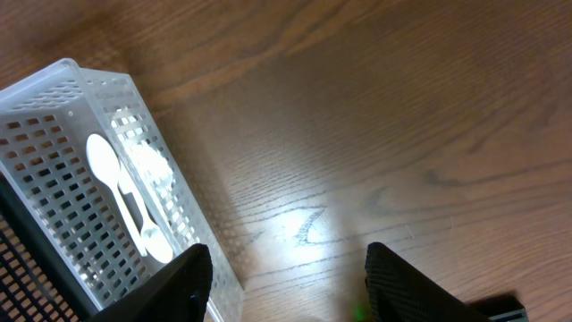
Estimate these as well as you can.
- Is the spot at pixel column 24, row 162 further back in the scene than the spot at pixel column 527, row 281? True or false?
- false
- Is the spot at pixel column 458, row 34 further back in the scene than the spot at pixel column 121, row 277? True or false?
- false
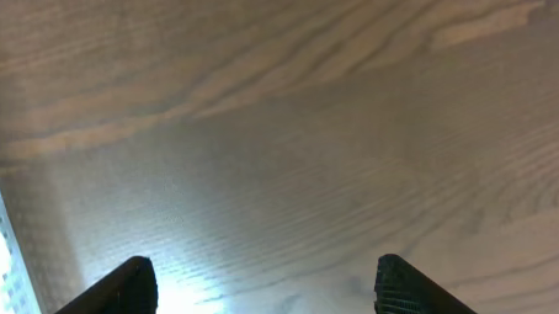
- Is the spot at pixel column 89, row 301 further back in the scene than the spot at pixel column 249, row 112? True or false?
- false
